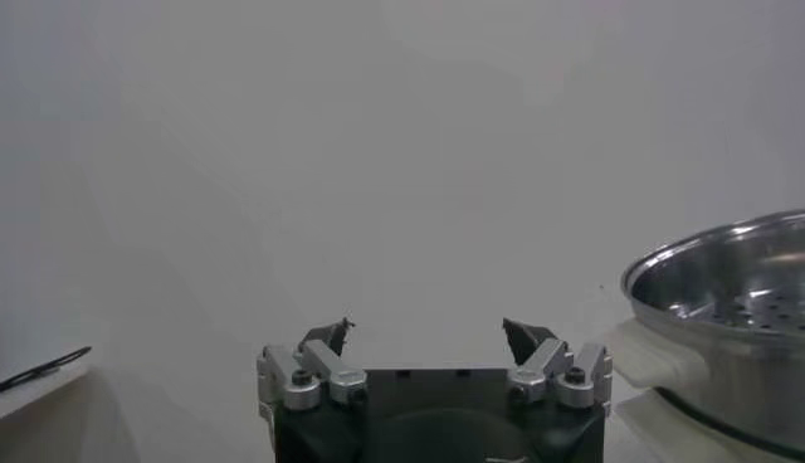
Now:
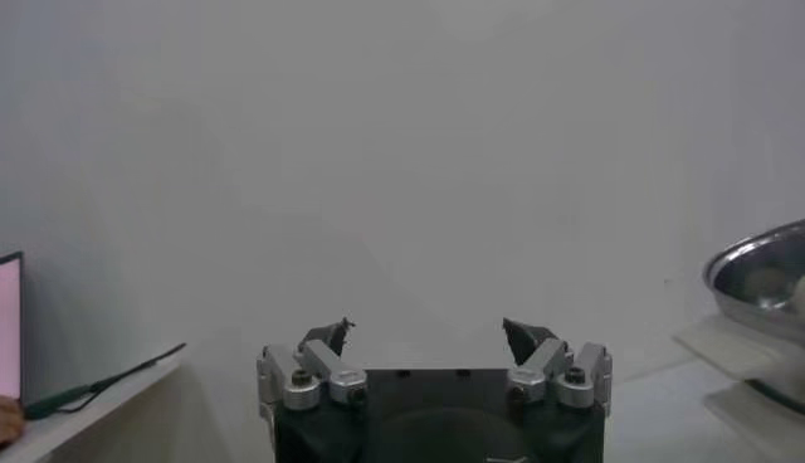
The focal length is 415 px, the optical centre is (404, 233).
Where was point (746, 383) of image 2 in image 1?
[655, 390]
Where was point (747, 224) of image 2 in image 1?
[677, 233]
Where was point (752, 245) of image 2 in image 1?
[671, 252]
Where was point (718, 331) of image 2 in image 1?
[630, 338]
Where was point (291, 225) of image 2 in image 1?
[217, 221]
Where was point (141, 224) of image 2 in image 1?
[47, 215]
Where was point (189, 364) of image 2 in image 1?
[100, 369]
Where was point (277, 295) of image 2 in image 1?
[200, 295]
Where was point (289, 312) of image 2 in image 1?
[213, 314]
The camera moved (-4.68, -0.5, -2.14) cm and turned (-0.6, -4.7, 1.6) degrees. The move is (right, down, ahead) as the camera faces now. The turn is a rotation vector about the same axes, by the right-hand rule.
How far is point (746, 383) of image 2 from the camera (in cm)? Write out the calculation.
Match in image 1: (655, 390)
Lens distortion: small
Without the rotation = (655, 390) rotated by (0.6, 4.7, -1.6) degrees = (707, 386)
Disparity in x = 707 - 746 = -39 px
Pixels from centre = 707 - 404 = 303 px
Depth = (focal length × move right - pixels from centre × move ahead) / disparity = (415 × (-4.68) - 303 × (-2.14)) / (-39) = (-1942.2 - (-648.42)) / (-39) = -1293.78 / (-39) = 33.2 cm
